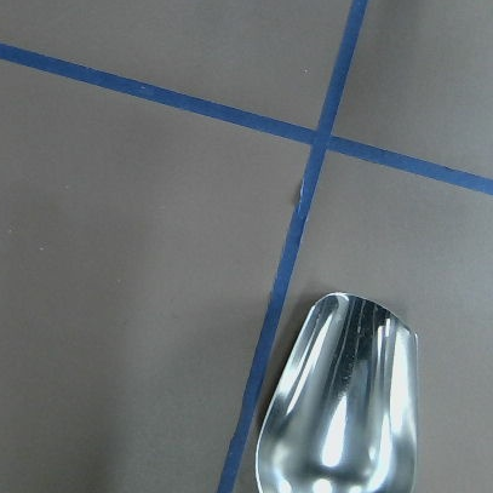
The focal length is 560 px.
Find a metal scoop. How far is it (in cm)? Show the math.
Pixel: (337, 445)
Edge pixels: (271, 402), (416, 402)
Size in pixels = 416 - 271 = 145 px
Actual size: about 9.2 cm
Distance from the camera = focal length * actual size / size in pixels = 560 * 9.2 / 145 = 35.5 cm
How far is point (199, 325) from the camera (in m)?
0.37
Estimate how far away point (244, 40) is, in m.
0.37
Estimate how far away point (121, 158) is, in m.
0.36
